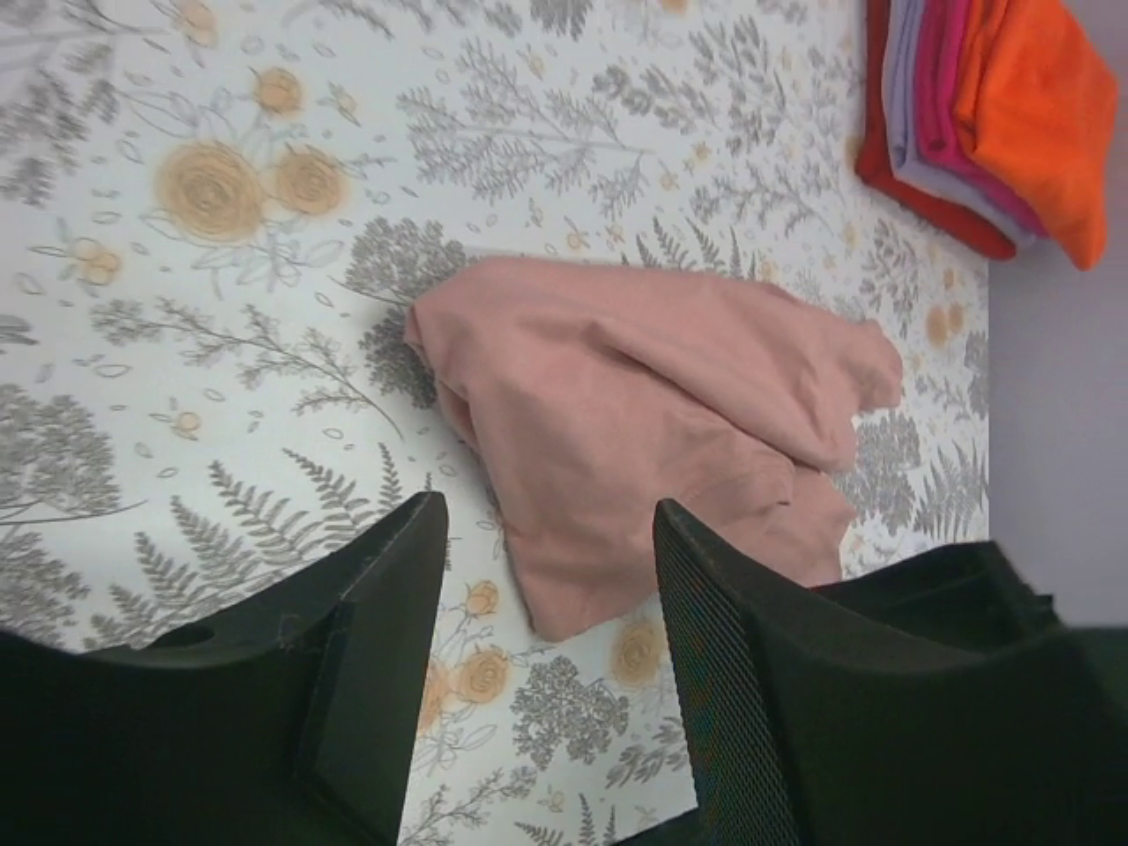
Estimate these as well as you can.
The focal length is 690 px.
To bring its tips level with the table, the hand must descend 183 mm.
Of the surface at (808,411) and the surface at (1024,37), the surface at (808,411) is lower.
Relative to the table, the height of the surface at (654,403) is 53 mm.
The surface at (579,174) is 0 mm above the table.
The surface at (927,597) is 165 mm above the table.
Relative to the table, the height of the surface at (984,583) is 183 mm.
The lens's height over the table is 305 mm.
